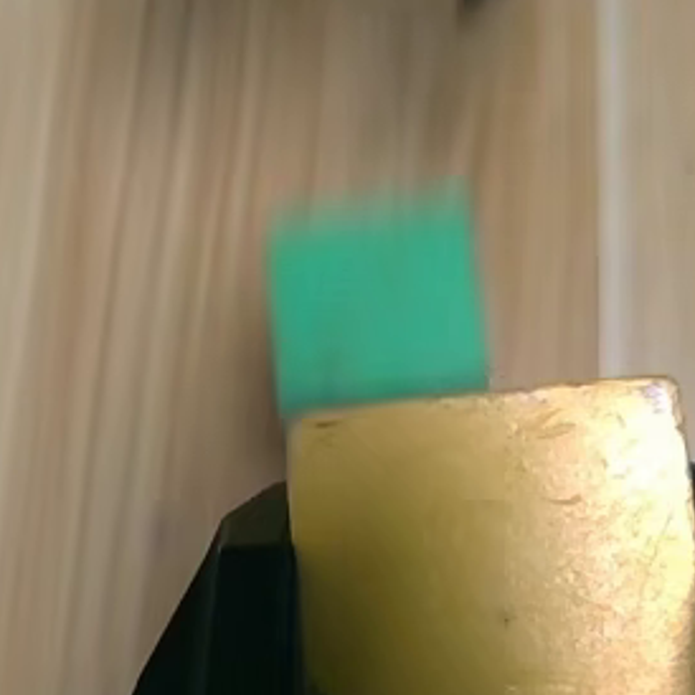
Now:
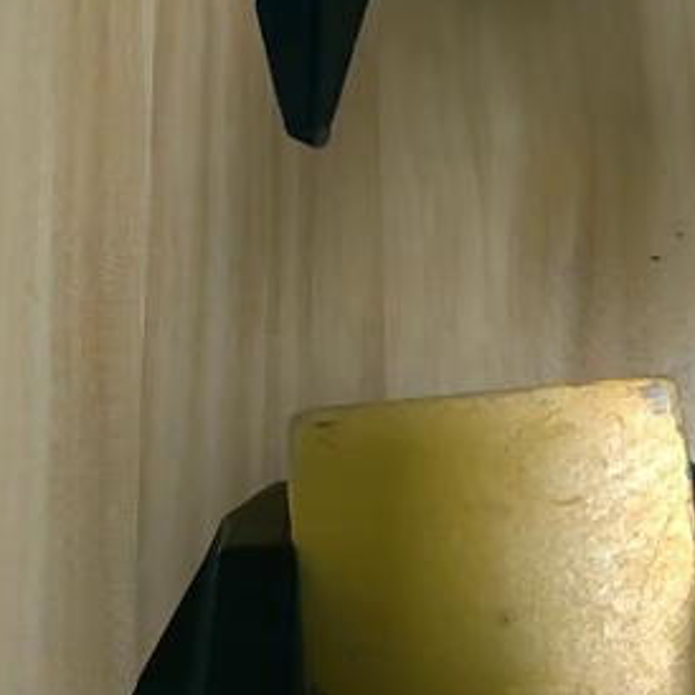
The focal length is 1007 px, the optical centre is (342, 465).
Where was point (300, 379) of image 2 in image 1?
[242, 245]
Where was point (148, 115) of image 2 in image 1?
[136, 36]
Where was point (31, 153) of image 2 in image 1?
[38, 60]
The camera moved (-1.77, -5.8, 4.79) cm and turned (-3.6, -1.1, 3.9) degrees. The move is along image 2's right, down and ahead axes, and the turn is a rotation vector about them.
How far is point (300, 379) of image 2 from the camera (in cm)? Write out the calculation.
Match in image 1: (242, 245)
Lens distortion: small
Corrected for the turn = (242, 245) rotated by (3.6, 1.1, -3.9) degrees = (243, 185)
Disparity in y = 185 - 379 = -194 px
Pixels from centre = 185 - 465 = -280 px
Depth = (focal length * move down - pixels from centre * move ahead) / disparity = (1007 * (-5.8) - (-280) * 4.79) / (-194) = (-5840.6 - (-1341.2)) / (-194) = -4499.4 / (-194) = 23.2 cm
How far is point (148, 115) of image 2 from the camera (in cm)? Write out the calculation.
Match in image 1: (136, 36)
Lens distortion: small
Corrected for the turn = (136, 36) rotated by (3.6, 1.1, -3.9) degrees = (119, -24)
Disparity in y = -24 - 115 = -139 px
Pixels from centre = -24 - 465 = -489 px
Depth = (focal length * move down - pixels from centre * move ahead) / disparity = (1007 * (-5.8) - (-489) * 4.79) / (-139) = (-5840.6 - (-2342.31)) / (-139) = -3498.29 / (-139) = 25.2 cm
